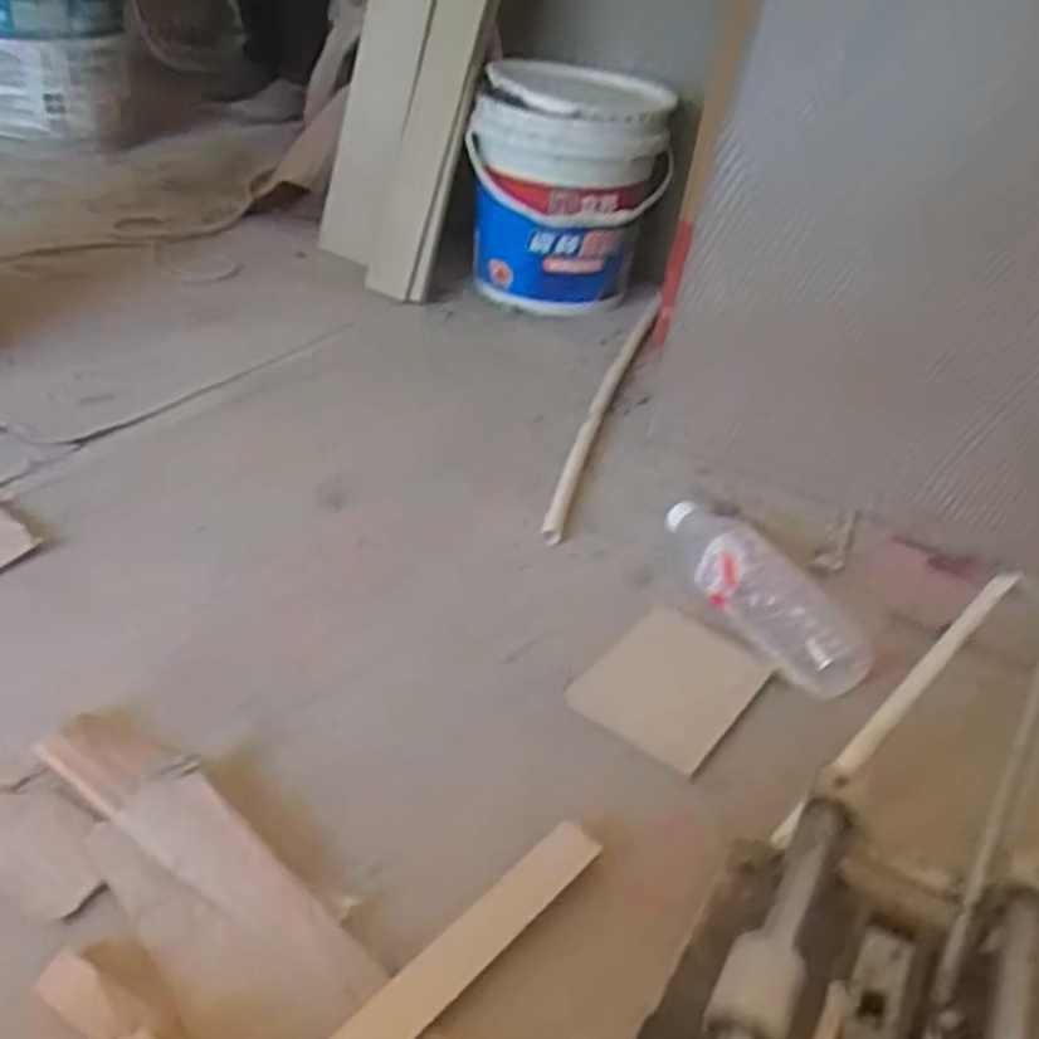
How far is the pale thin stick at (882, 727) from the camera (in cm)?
65.1
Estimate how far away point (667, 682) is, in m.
0.759
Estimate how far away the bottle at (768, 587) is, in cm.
81.9
